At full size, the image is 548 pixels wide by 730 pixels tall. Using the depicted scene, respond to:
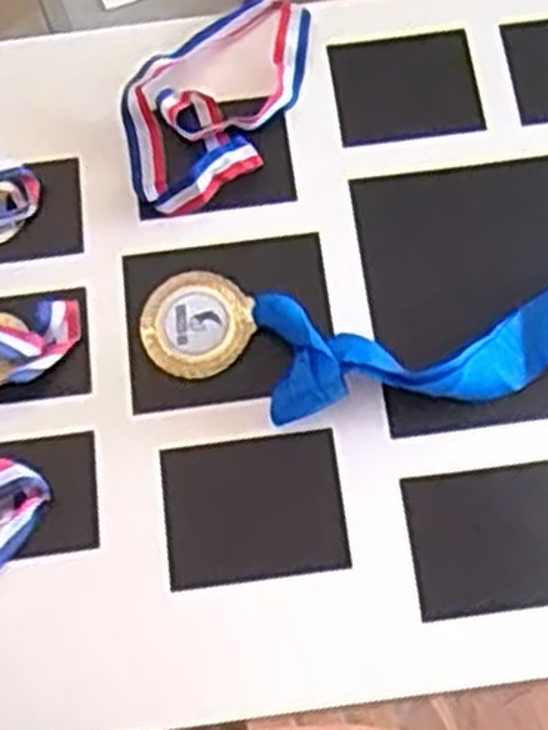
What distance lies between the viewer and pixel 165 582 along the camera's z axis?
681 mm

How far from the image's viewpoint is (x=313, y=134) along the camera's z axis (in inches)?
30.15

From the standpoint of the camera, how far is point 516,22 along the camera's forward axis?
79.3 centimetres

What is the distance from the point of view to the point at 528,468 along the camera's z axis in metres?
0.696

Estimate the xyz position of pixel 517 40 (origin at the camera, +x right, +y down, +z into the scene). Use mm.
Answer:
(187, -248, 790)

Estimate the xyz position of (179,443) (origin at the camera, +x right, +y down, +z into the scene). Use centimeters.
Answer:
(-6.1, 5.0, 70.8)

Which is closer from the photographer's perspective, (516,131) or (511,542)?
(511,542)

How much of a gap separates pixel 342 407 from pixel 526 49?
0.317 m

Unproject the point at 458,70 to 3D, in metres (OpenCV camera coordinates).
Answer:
(0.138, -0.220, 0.777)

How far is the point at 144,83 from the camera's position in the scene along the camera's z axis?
0.764m

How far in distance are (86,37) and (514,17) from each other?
33.1cm

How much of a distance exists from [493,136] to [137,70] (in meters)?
0.269

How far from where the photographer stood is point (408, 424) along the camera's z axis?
0.702 m

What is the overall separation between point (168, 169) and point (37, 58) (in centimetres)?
13.5

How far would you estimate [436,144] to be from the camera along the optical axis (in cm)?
76.3

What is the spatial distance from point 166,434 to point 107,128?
23.5 centimetres

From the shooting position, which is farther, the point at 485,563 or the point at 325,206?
the point at 325,206

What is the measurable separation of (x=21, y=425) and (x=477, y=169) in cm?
36.6

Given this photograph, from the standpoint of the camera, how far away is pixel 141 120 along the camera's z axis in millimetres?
778

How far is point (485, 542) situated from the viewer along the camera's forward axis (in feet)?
2.247

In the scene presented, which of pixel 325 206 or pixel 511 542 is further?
pixel 325 206
